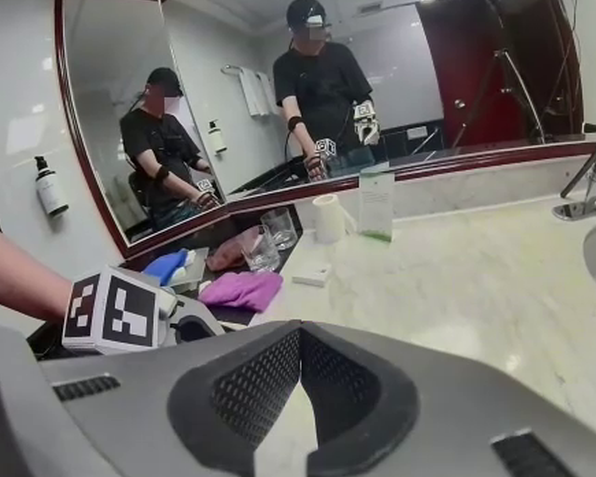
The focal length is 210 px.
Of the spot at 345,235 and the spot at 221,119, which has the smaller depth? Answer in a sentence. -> The closer one is the spot at 345,235.
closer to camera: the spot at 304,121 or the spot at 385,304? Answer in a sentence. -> That's the spot at 385,304.
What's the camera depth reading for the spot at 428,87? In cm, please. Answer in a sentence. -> I'd say 168.8 centimetres.
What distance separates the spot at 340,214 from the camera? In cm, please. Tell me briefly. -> About 48.3 centimetres from the camera.
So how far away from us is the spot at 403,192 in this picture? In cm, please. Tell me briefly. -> About 44.9 centimetres from the camera.
